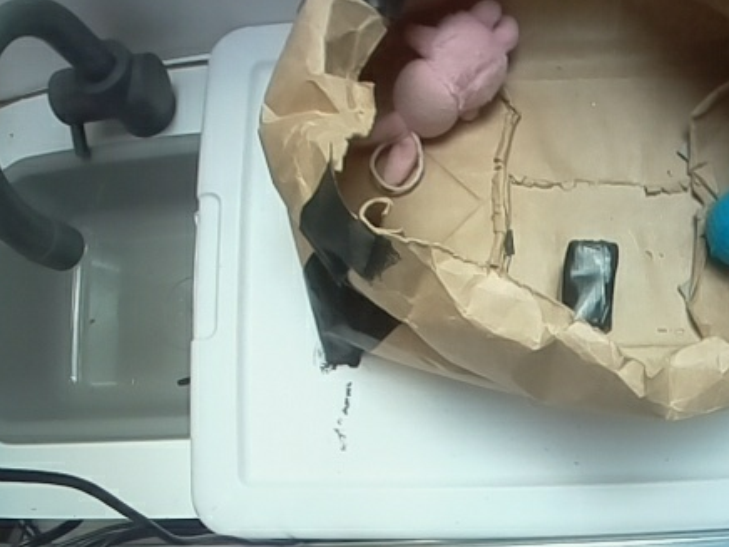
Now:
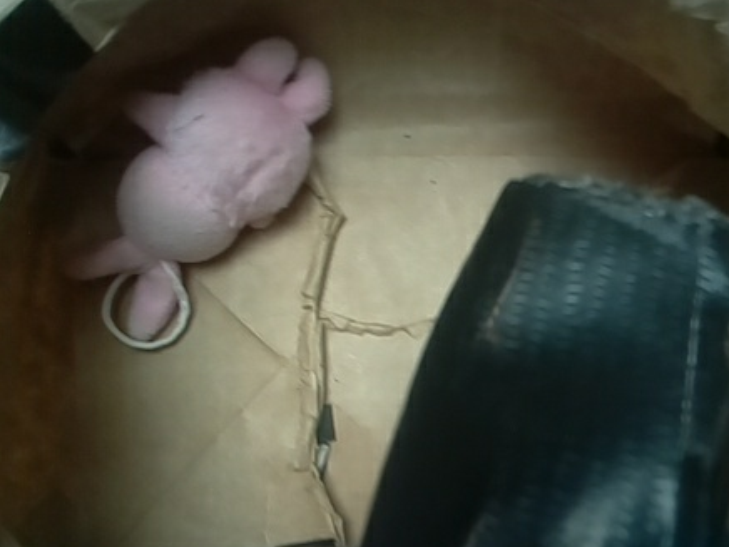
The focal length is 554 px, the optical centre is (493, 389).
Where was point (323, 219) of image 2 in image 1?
[507, 116]
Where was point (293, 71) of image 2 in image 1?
[498, 20]
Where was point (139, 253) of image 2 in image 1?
[402, 123]
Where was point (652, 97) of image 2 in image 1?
[717, 39]
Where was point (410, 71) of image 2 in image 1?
[563, 25]
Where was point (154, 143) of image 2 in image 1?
[419, 56]
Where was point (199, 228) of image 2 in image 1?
[444, 106]
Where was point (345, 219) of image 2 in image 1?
[520, 117]
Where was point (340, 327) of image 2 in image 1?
[518, 181]
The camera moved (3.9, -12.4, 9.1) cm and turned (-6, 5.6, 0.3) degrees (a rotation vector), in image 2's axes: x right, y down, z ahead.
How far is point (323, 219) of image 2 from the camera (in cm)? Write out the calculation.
Same point in image 1: (507, 116)
Lens distortion: small
With the camera's turn undone = (507, 116) rotated by (6, -5.6, -0.3) degrees = (450, 39)
Shift in y = 39 - 219 = -180 px
Pixels from centre = 39 - 389 = -350 px
Depth = (focal length × move down - pixels from centre × move ahead) / shift = (554 × (-12.4) - (-350) × 9.1) / (-180) = (-6869.6 - (-3185)) / (-180) = -3684.6 / (-180) = 20.5 cm
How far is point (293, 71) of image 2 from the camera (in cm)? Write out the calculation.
Same point in image 1: (498, 20)
Lens distortion: too large to triangulate
Depth ≈ 17.2 cm
